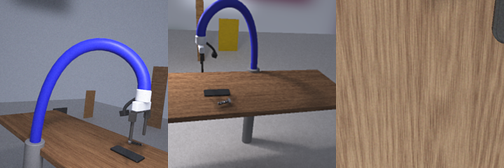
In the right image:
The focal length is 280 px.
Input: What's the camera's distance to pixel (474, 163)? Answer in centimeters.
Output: About 24.7 cm
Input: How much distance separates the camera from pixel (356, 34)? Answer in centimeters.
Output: About 19.8 cm
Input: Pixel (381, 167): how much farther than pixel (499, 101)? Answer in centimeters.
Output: About 3.3 cm
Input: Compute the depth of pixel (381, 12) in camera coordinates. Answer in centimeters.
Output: About 19.0 cm
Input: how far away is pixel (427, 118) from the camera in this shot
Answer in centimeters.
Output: About 22.8 cm
